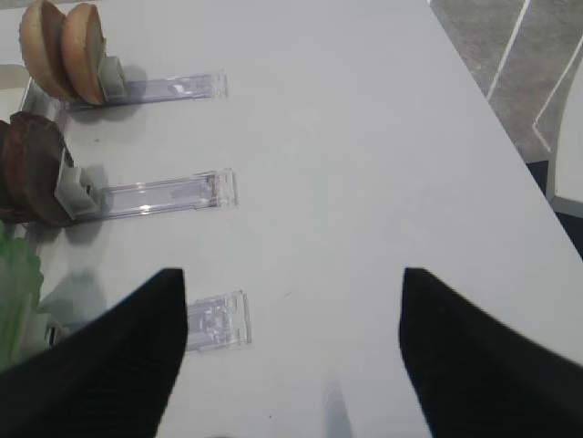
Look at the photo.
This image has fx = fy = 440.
1. How far off is pixel (x=275, y=64) from whoever took this picture?
48.6 centimetres.
2. camera to the bare table at (x=364, y=137) distance pls
42.2 centimetres.
3. the depth at pixel (x=311, y=361)?
29.4 centimetres.
4. Along the camera's optical axis, how much farther is pixel (x=520, y=130) than pixel (x=5, y=97)?
109.2 centimetres.
5. How far does pixel (x=167, y=37) lie from the point of view of this shot?
50.9 centimetres.
6. I'd like to know the distance between pixel (x=311, y=361) and the bare table at (x=364, y=137).
21.8 centimetres.
7. In this picture, how far from the camera is pixel (x=102, y=154)?
39.5 centimetres.
8. Looking at this photo, what's the depth of pixel (x=34, y=47)?
34.8 centimetres.
